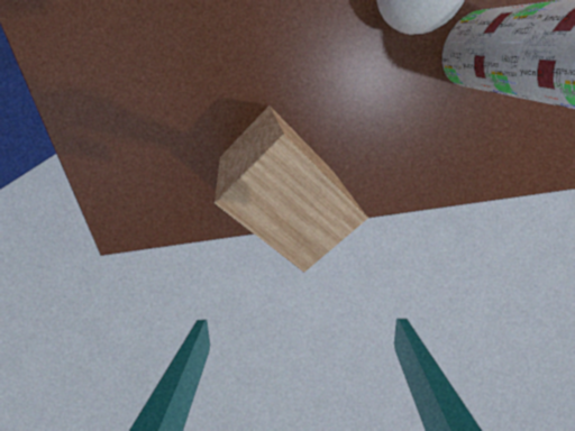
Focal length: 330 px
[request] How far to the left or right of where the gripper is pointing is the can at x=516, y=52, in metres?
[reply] Right by 0.122 metres.
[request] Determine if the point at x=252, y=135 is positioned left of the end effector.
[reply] Yes.
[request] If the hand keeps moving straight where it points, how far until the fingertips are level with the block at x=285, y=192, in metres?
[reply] Approximately 0.097 metres.
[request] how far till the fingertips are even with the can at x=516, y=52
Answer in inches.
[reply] Approximately 4.6 inches.
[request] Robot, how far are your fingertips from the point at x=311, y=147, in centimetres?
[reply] Approximately 19.3 centimetres.
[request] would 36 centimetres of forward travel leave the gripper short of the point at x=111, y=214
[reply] No.
